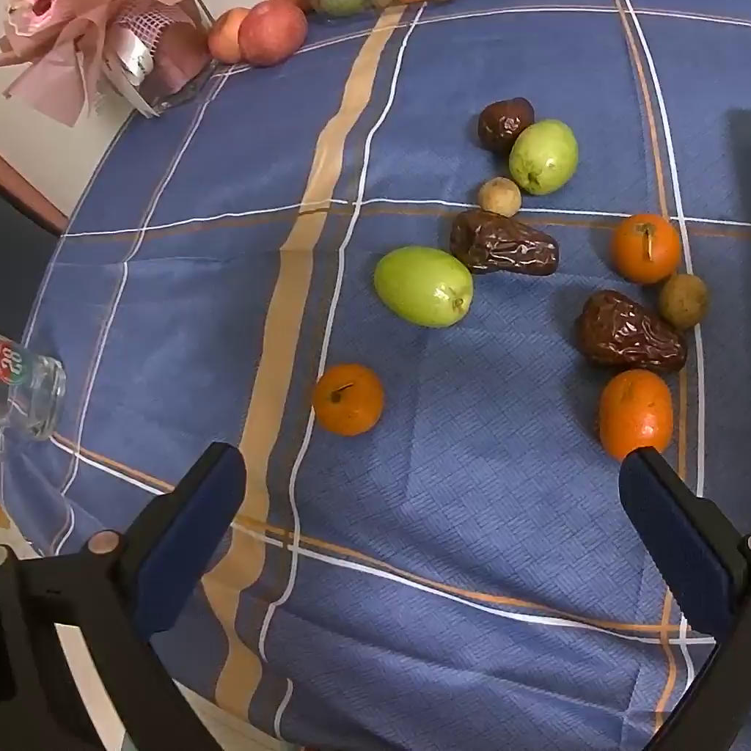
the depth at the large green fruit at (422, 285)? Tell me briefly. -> That's 210 millimeters.
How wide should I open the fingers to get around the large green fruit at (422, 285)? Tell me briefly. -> About 50 millimeters.
